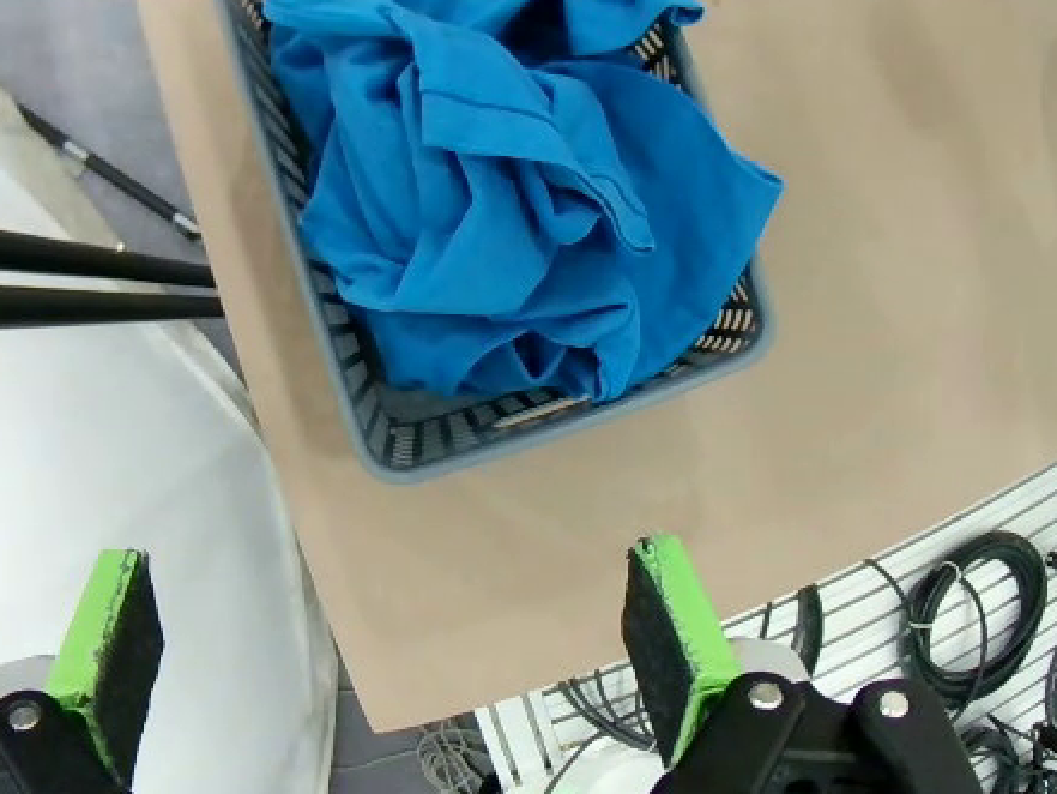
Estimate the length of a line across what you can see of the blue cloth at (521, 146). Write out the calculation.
True size ≈ 19.7 cm
Endpoints: (308, 242), (665, 83)
Size in pixels = √((665 − 308)² + (242 − 83)²) = 391 px
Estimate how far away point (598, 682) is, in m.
0.68
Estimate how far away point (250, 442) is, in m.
1.29
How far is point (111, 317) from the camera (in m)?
0.60
